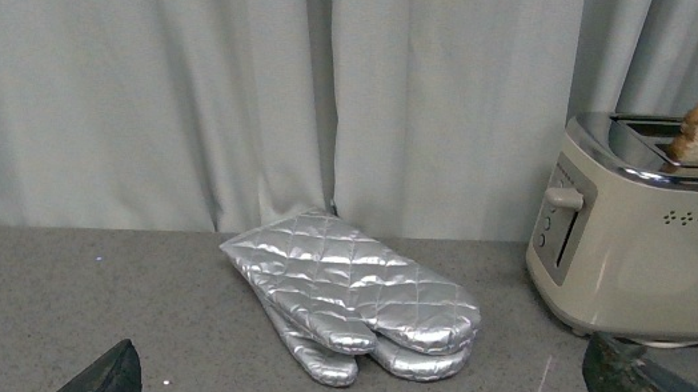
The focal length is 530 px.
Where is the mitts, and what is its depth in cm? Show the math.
Pixel: (352, 294)
Endpoints: (225, 241), (456, 372)
Apparent span = sqrt((456 - 225)^2 + (372 - 241)^2) = 266 px
Real span ≈ 28.1 cm
Distance from the camera = focal length * real span / apparent span = 530 * 28.1 / 266 = 56.0 cm
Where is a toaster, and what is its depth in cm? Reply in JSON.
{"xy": [632, 240], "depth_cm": 45.7}
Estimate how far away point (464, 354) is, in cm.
48.2
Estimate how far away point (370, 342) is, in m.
0.45
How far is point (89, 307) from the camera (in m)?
0.55
